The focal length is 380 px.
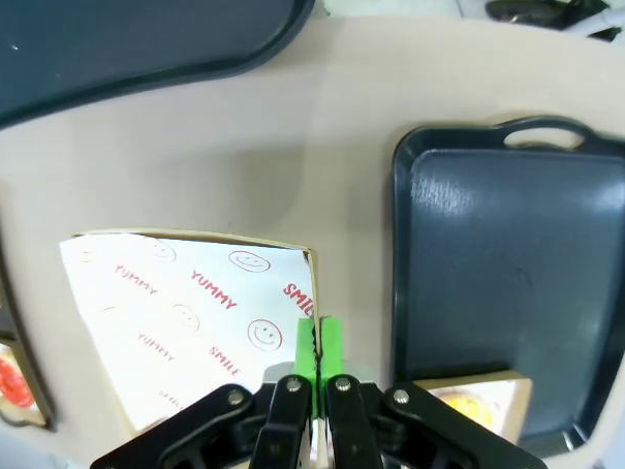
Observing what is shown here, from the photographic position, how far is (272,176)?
32.2cm

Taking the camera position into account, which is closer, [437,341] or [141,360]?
[141,360]

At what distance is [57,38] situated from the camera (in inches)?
11.86

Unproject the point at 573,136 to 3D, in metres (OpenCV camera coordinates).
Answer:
(0.239, -0.091, 0.277)

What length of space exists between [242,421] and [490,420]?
1.159 ft

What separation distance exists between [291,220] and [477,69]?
21.2 centimetres

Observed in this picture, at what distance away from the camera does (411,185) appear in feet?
1.02

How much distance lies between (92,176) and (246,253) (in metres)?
0.29

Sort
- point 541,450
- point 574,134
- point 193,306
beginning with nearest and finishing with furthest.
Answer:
point 193,306 < point 574,134 < point 541,450

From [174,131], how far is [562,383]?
1.644 feet

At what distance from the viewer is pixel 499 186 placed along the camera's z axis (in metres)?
0.30

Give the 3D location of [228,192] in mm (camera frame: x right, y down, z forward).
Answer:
(-75, -38, 330)

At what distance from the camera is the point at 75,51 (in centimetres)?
30.3

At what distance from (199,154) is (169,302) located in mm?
207

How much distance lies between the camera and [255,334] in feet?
0.51

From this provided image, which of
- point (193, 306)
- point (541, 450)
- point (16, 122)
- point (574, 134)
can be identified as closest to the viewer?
point (193, 306)

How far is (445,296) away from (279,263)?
23.8 cm

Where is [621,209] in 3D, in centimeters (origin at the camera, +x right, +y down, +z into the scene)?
(32.0, -2.8, 29.5)

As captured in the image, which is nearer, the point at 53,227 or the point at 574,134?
the point at 574,134

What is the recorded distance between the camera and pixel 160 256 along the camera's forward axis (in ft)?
0.46

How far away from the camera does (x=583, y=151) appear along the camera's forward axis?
284mm

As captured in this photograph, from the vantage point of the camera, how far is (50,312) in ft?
1.29

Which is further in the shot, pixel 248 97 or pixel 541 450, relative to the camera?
pixel 541 450
